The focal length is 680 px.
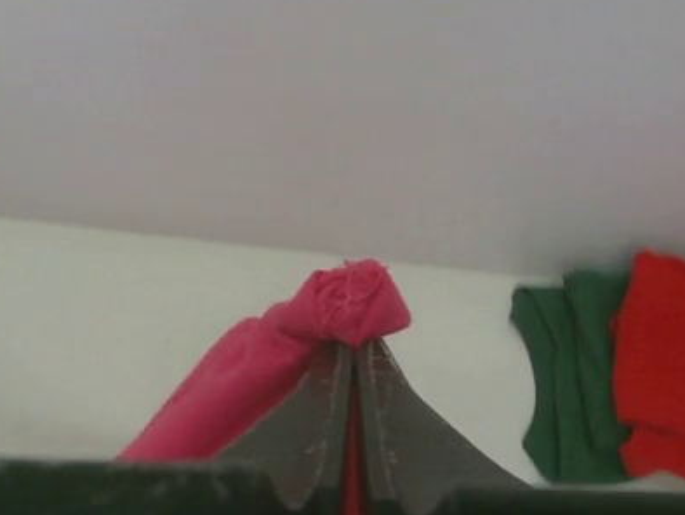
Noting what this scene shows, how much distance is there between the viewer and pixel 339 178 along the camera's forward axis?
2.141 feet

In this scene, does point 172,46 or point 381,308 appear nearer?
point 381,308

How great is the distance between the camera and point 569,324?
26.73 inches

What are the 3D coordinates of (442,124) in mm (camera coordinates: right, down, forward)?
(85, -114, 593)

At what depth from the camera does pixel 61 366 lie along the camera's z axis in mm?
647

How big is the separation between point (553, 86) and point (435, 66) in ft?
0.313

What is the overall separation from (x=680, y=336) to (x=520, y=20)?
0.323 metres

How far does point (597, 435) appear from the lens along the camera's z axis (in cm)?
59.9

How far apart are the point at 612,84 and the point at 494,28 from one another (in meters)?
0.107

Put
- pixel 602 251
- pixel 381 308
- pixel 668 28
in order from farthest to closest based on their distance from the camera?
1. pixel 602 251
2. pixel 668 28
3. pixel 381 308

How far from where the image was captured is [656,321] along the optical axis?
63.3 cm

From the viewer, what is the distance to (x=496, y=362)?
2.183ft

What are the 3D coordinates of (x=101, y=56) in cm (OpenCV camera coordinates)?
(-20.6, -17.1, 57.6)

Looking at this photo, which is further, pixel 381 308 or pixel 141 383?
pixel 141 383

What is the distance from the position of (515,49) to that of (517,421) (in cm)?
32.4

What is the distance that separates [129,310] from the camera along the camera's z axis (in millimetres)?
694

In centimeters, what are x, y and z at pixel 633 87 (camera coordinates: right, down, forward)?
(22.9, -13.3, 54.8)

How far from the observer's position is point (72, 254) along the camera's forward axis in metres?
0.740

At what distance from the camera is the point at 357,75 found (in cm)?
56.5

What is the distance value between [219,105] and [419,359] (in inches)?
11.99

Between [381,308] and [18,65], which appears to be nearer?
[381,308]

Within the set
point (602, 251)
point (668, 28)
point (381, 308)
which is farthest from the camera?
point (602, 251)

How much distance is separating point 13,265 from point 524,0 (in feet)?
1.889
